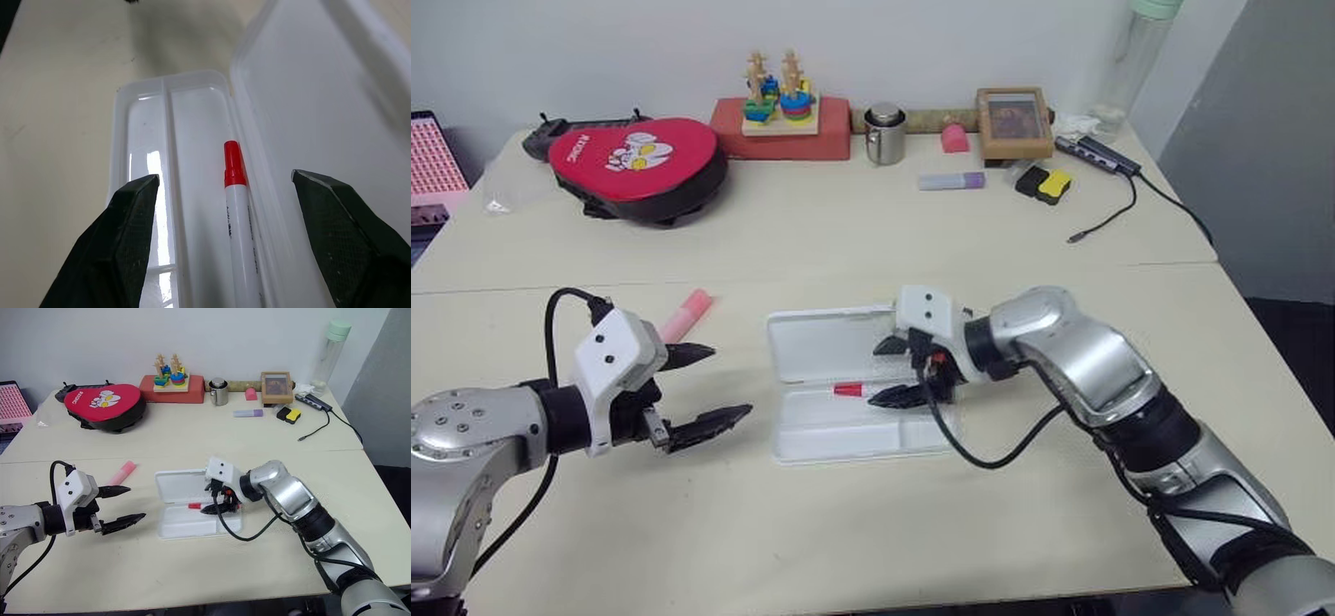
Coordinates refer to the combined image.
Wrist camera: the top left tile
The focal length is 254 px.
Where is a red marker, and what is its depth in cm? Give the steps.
Location: (239, 212)
Opposite edges: (228, 225), (250, 223)
Span in the image = √((250 - 228)² + (225 - 223)²) = 22 px
Actual span ≈ 1.3 cm
Depth = focal length × actual span / span in the image = 254 × 1.3 / 22 = 15.0 cm
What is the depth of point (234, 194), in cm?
15.4
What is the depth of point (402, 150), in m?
0.079
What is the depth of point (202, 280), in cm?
14.2
